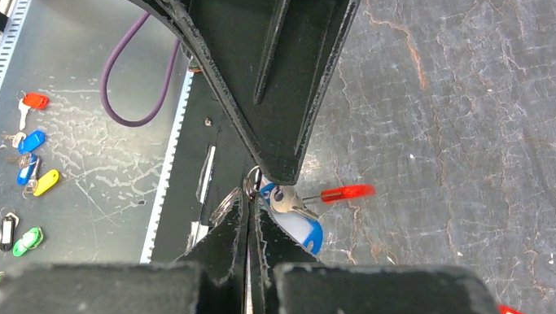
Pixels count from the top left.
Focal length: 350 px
Say the depth of the surface at 444,191.
The distance from the camera to the surface at 444,191 comes out to 36.9 cm.

Say the depth of the surface at 431,84.
The distance from the camera to the surface at 431,84 comes out to 40.0 cm.

Say the depth of the surface at 493,79.
The distance from the camera to the surface at 493,79 comes out to 38.8 cm.

Say the depth of the surface at 447,183.
The distance from the camera to the surface at 447,183 comes out to 37.1 cm.

